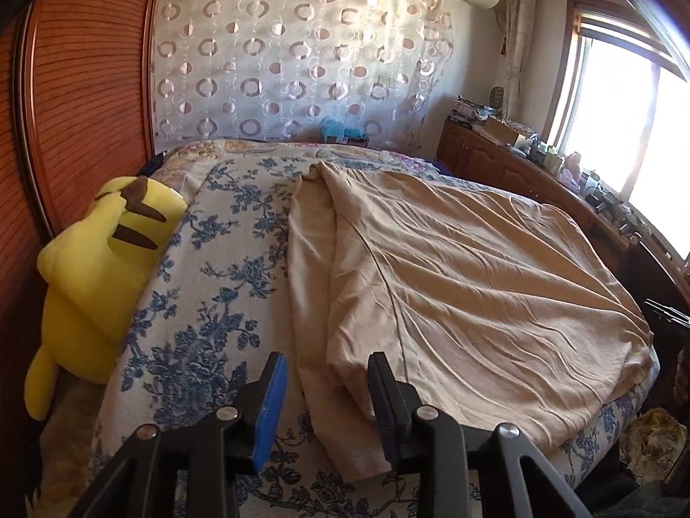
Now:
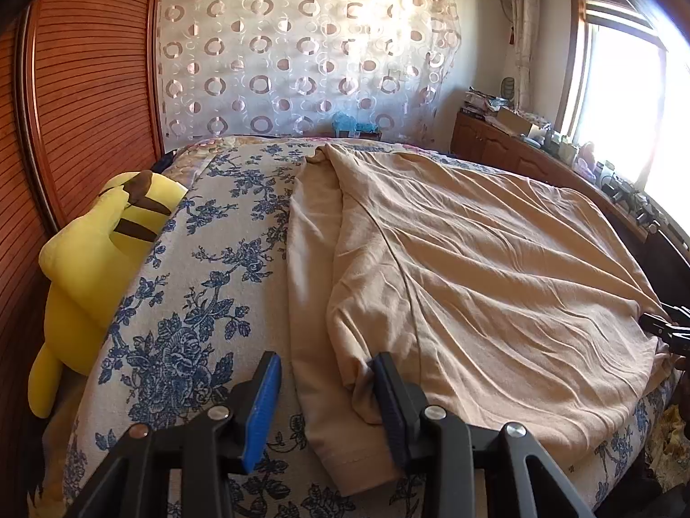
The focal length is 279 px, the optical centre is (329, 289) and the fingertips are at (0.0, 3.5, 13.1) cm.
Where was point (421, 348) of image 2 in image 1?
[405, 357]
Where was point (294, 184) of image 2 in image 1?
[291, 202]
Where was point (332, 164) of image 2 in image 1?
[326, 183]
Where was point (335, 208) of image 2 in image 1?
[330, 228]
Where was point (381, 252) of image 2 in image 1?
[372, 274]
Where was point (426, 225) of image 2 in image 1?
[412, 246]
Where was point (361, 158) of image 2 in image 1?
[353, 177]
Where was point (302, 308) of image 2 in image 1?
[305, 323]
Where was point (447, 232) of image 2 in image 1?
[430, 253]
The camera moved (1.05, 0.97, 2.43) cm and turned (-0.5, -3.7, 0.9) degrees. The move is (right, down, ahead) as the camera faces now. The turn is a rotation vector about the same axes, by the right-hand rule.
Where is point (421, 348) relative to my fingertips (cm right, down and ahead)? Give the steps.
Match in image 1: (405, 357)
Lens distortion: small
Corrected for the turn = (405, 357) rotated by (0.5, 3.7, -0.9) degrees = (426, 354)
Shift in y = 354 - 348 = 6 px, too small to triangulate
Estimated depth ≈ 11.8 cm
Right of the camera ≈ 4.1 cm
Down from the camera ≈ 2.7 cm
Offset = (right, down, depth) - fingertips = (4.1, 2.7, 11.8) - (0.0, 3.5, 13.1) = (4.1, -0.8, -1.3) cm
If I closed now, would that point be between the fingertips? maybe
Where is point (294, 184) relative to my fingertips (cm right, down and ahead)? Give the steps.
Match in image 1: (291, 202)
Lens distortion: too large to triangulate
Estimated depth ≈ 24.3 cm
Right of the camera ≈ -3.2 cm
Down from the camera ≈ -9.6 cm
Offset = (right, down, depth) - fingertips = (-3.2, -9.6, 24.3) - (0.0, 3.5, 13.1) = (-3.2, -13.1, 11.2) cm
If I closed now, would that point be between the fingertips? no
